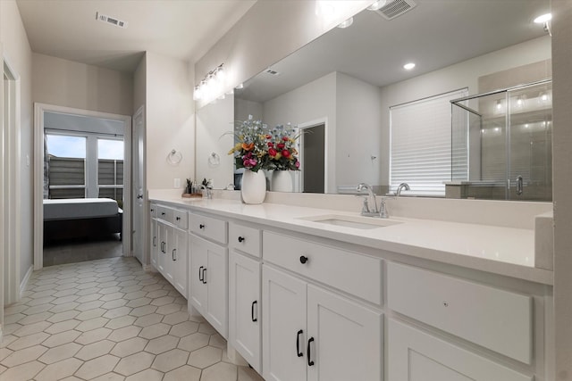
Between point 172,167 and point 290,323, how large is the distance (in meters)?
2.82

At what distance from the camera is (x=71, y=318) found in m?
2.14

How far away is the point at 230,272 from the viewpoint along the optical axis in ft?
5.09

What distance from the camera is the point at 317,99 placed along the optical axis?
1846 millimetres

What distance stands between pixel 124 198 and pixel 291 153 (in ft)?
9.65

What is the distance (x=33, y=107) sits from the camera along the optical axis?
11.0 feet

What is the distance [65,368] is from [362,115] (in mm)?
2132

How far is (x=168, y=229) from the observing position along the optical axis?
2564mm

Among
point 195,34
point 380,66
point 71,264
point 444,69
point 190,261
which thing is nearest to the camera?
point 444,69

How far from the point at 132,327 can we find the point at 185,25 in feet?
8.82

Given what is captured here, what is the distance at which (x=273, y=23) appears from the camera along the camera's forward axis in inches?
85.8

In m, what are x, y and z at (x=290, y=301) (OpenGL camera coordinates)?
(0.02, -0.45, -1.15)

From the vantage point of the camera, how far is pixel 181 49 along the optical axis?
3.26m

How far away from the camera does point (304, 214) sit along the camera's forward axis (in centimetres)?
151

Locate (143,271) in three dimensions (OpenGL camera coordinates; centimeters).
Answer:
(-164, -94, -329)

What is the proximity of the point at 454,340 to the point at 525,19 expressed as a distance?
1118 mm

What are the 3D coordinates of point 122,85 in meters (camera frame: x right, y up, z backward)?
(-2.26, 1.46, -3.95)

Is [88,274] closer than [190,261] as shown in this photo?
No

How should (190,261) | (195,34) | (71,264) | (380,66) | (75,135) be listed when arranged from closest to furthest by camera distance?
1. (380,66)
2. (190,261)
3. (195,34)
4. (71,264)
5. (75,135)

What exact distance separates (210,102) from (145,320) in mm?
2211

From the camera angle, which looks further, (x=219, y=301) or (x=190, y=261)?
(x=190, y=261)

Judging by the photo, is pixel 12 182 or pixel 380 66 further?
pixel 12 182

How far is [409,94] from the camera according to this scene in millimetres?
1362
